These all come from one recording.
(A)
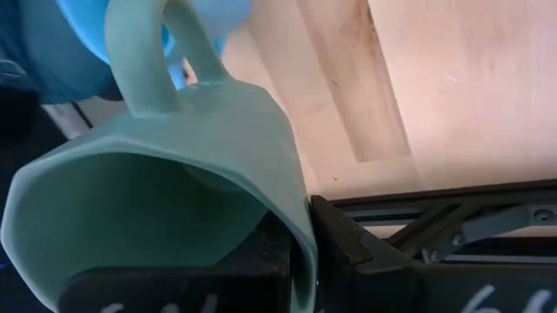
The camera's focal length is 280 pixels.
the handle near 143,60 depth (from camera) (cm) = 7.2
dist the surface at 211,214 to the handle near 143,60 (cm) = 8.4
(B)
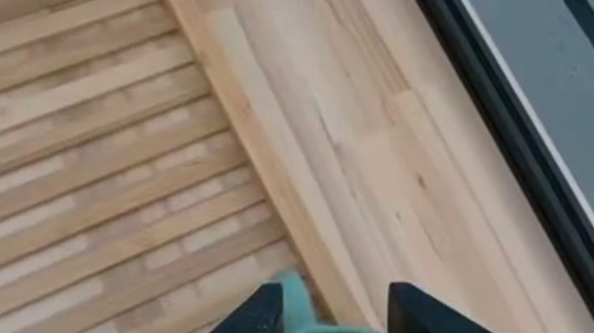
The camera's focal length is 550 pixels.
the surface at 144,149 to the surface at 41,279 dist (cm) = 9.9
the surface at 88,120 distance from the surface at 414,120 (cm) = 21.6
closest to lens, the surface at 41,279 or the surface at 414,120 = surface at 41,279
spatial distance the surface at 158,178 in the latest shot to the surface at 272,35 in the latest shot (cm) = 13.3
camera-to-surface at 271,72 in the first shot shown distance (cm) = 23.8
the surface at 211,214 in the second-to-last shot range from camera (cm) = 13.8
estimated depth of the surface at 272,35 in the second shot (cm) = 39.6
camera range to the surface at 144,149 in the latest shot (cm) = 34.7
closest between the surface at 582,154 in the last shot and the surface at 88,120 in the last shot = surface at 88,120 in the last shot
